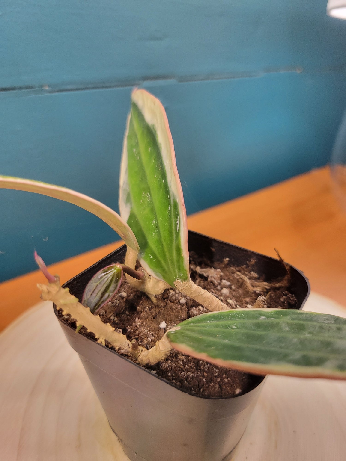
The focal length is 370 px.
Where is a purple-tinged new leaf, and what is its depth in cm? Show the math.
Pixel: (102, 287)
Opposite edges: (87, 306), (119, 265)
Size in pixels = √((119 − 87)² + (306 − 265)²) = 52 px
Physical size ≈ 2.0 cm
Distance from the camera = focal length × physical size / size in pixels = 370 × 2.0 / 52 = 14.2 cm
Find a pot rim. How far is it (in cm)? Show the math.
Pixel: (154, 374)
Opposite edges: (64, 325), (302, 306)
Size in pixels = √((302 − 64)² + (325 − 306)²) = 239 px
Physical size ≈ 9.5 cm
Distance from the camera = focal length × physical size / size in pixels = 370 × 9.5 / 239 = 14.7 cm
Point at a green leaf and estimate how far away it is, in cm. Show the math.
Pixel: (153, 190)
Opposite edges: (138, 89), (170, 284)
Size in pixels = √((170 − 138)² + (284 − 89)²) = 198 px
Physical size ≈ 8.3 cm
Distance from the camera = focal length × physical size / size in pixels = 370 × 8.3 / 198 = 15.5 cm
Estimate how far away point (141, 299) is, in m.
0.197
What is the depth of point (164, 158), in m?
0.148
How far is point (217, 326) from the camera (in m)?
0.129
